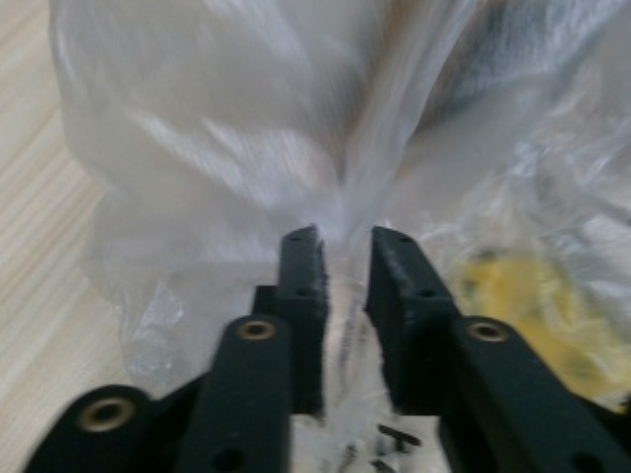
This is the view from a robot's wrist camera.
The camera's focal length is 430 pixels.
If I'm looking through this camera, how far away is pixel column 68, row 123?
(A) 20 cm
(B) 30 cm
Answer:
A
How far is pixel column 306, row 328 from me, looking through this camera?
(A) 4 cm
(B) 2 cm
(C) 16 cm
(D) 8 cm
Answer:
D
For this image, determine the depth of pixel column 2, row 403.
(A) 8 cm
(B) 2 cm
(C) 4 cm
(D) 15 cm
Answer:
D
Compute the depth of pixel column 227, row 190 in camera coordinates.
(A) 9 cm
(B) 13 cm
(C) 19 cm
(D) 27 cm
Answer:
C
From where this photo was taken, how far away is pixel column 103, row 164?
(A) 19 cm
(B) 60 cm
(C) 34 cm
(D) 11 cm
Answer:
A
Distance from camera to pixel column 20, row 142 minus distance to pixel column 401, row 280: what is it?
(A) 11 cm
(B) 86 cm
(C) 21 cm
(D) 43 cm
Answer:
A
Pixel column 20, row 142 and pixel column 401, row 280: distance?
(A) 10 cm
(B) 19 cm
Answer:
B
